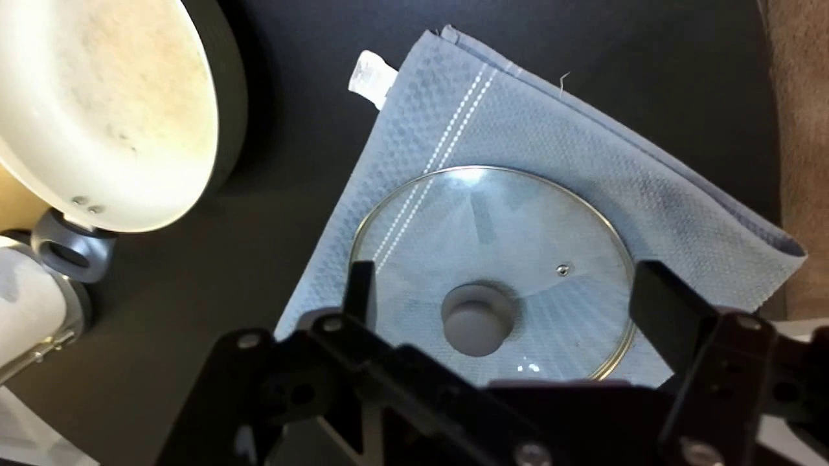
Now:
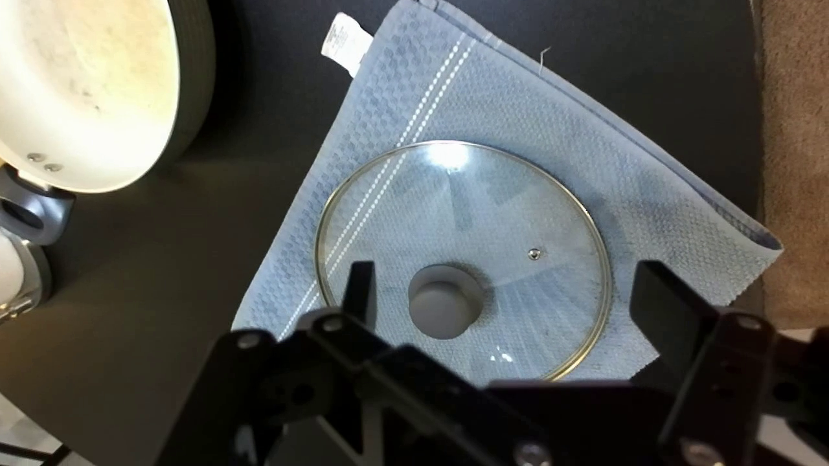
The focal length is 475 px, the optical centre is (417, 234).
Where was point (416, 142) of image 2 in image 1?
[442, 168]
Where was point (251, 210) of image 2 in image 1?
[284, 238]
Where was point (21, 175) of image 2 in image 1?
[66, 217]
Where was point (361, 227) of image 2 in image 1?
[392, 250]
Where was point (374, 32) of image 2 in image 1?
[399, 67]
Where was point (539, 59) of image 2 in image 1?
[559, 84]
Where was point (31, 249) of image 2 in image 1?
[73, 284]
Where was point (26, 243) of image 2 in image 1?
[67, 278]
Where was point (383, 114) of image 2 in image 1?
[409, 143]
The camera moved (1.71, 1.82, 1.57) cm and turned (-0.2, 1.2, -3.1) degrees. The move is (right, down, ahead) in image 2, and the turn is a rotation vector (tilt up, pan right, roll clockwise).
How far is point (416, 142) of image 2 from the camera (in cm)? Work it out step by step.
Match in image 1: (442, 168)
Lens distortion: small
Corrected for the turn = (442, 168) rotated by (0.2, -1.2, 3.1) degrees = (436, 168)
Parallax in y = 168 - 142 = 26 px
Pixels from centre = 168 - 234 = -66 px
Depth = (focal length * move down - pixels from centre * move ahead) / parallax = (475 * 1.82 - (-66) * 1.57) / 26 = (864.5 - (-103.62)) / 26 = 968.12 / 26 = 37.2 cm
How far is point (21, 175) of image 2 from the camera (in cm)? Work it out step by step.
Match in image 1: (66, 217)
Lens distortion: small
Corrected for the turn = (66, 217) rotated by (0.2, -1.2, 3.1) degrees = (52, 196)
Parallax in x = 52 - 21 = 31 px
Pixels from centre = 52 - 417 = -365 px
Depth = (focal length * move right - pixels from centre * move ahead) / parallax = (475 * 1.71 - (-365) * 1.57) / 31 = (812.25 - (-573.05)) / 31 = 1385.3 / 31 = 44.7 cm
